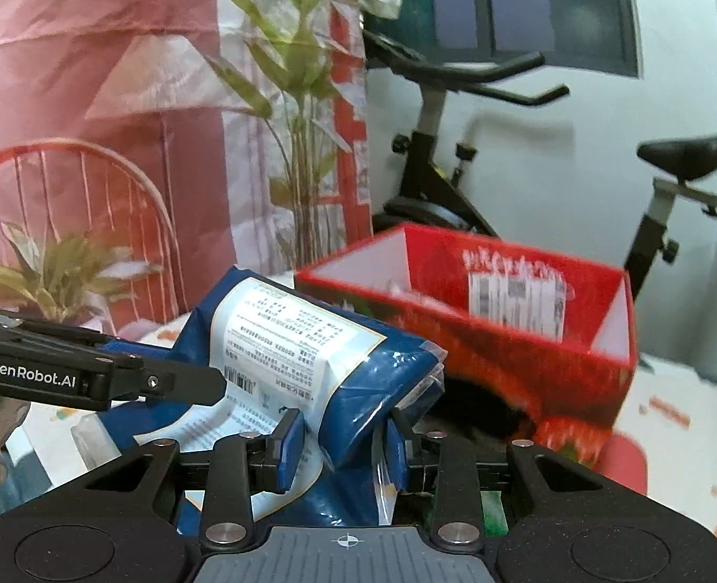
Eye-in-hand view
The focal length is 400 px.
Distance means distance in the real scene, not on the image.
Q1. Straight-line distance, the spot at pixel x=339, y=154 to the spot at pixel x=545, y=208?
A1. 63.1 centimetres.

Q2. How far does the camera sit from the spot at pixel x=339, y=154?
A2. 79.5 centimetres.

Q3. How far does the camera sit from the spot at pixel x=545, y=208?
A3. 103.9 centimetres.

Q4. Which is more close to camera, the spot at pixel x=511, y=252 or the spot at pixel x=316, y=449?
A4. The spot at pixel x=316, y=449.

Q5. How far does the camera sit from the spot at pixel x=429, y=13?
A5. 120.6 centimetres.

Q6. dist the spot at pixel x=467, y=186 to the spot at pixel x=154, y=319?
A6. 97.8 centimetres.

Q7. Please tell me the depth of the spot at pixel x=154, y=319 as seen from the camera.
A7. 52.7 centimetres.

